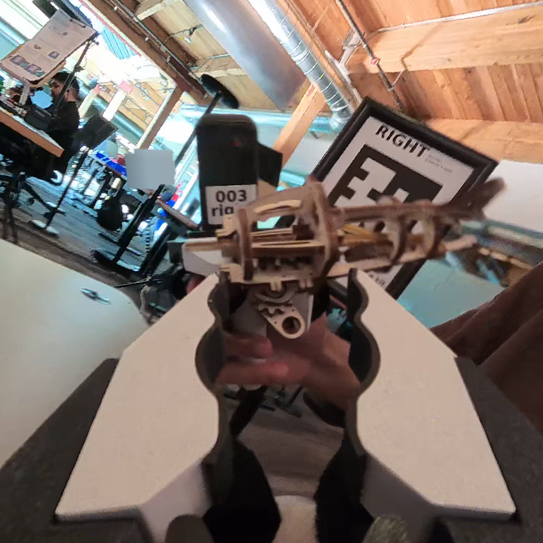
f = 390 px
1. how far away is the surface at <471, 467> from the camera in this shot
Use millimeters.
63
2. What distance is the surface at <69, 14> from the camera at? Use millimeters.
2263
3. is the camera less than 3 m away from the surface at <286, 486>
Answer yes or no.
Yes
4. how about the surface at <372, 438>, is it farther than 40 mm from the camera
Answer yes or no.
Yes
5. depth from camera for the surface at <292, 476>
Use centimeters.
172.6
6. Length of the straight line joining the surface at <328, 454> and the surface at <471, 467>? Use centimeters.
244.3
